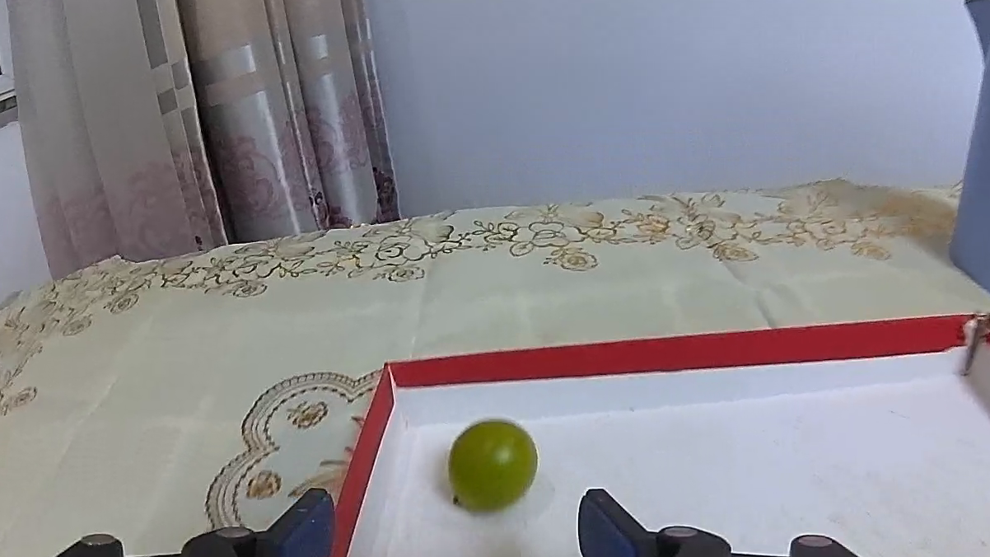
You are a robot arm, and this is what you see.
Q: Which side edge, right or left, would the red tray @ [670, 348] leave the frame through if it took the shortest horizontal path out?
A: Right.
Q: If every pixel's y were replaced by height minus y, which side would the red tray @ [670, 348] land on, right or left?
A: Right.
